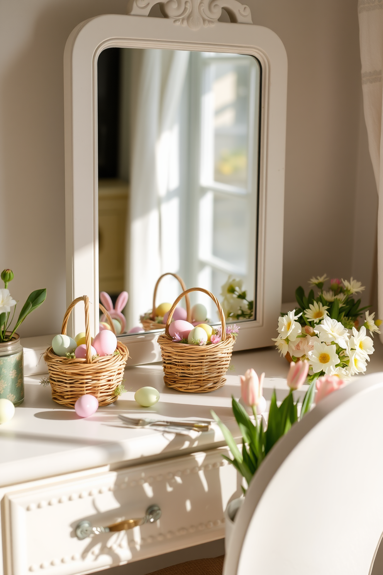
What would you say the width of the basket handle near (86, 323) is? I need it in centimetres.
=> ~12.9cm
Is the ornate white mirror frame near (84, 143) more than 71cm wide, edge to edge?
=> no
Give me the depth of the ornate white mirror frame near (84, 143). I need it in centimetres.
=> ~175.6cm
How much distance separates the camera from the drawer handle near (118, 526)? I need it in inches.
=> ~61.5in
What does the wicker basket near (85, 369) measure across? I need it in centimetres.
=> ~15.0cm
